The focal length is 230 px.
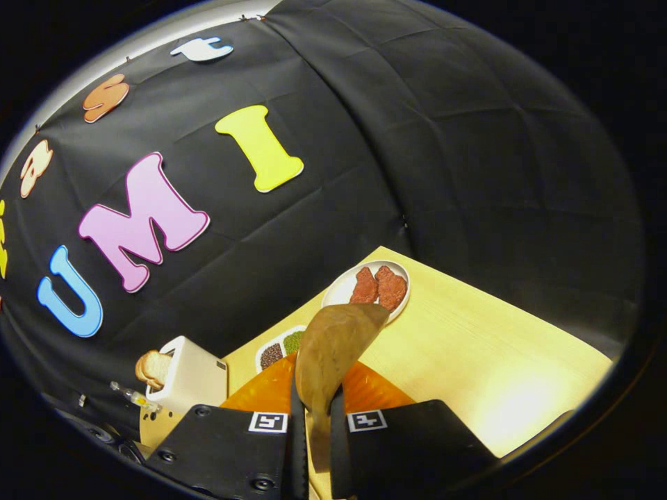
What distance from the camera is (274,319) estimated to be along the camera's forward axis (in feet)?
2.243

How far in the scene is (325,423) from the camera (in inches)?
2.73

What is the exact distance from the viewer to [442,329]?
0.328 m

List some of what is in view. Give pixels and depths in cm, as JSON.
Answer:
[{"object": "wooden spoon", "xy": [331, 348], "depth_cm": 9.7}]

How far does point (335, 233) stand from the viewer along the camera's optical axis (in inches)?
29.53

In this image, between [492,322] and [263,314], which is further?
[263,314]

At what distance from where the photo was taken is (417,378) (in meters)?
0.272

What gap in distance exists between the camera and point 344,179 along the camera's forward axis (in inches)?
28.69

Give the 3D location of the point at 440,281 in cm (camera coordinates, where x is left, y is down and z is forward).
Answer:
(-22.2, 7.2, 42.1)

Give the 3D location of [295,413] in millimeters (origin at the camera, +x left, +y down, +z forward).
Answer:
(14, 77, 67)

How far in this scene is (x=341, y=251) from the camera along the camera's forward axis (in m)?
0.772

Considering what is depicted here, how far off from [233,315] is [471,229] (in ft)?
2.893

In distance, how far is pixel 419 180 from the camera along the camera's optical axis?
0.725 meters

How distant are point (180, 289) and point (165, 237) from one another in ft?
0.565

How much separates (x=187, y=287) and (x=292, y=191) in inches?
17.88

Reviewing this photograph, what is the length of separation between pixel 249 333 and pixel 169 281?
31.8 cm

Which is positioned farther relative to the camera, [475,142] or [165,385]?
[475,142]

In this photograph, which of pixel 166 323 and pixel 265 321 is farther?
pixel 265 321
